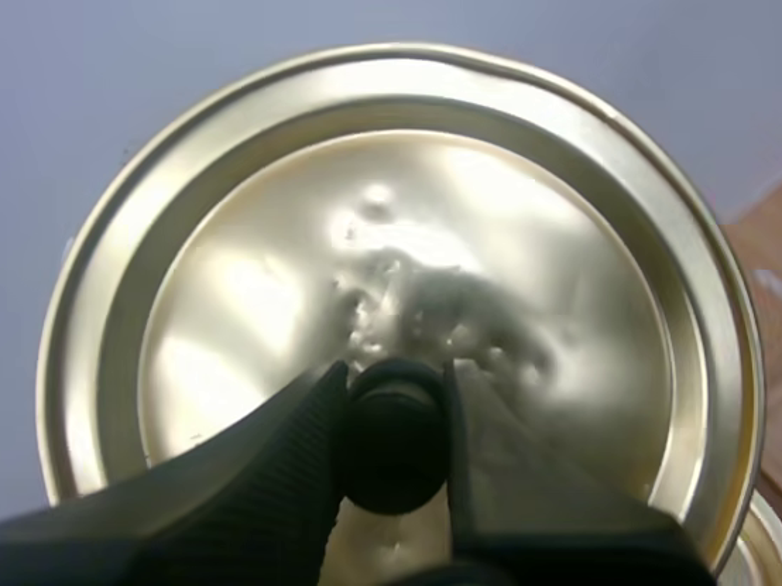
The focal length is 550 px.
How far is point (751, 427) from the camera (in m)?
0.142
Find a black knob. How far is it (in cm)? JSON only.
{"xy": [398, 453], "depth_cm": 10.9}
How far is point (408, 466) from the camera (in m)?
0.109
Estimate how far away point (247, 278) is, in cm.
14.7
